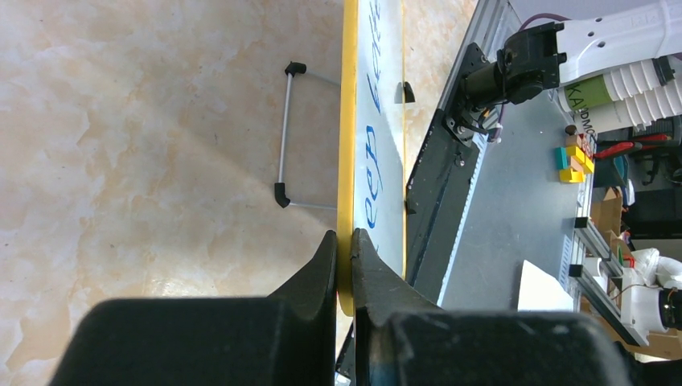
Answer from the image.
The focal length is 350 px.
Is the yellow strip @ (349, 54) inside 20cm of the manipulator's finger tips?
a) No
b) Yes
b
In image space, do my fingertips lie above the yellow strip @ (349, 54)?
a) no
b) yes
a
